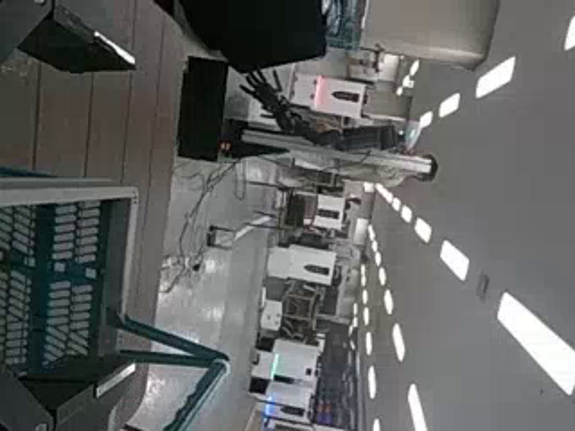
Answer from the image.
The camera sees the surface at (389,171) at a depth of 2.7 m.
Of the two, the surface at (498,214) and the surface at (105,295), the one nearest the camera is the surface at (105,295).
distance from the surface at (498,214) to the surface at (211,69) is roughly 3.0 m
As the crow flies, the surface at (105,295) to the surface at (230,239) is 3.2 m.
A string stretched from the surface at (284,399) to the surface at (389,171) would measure 4.9 m.
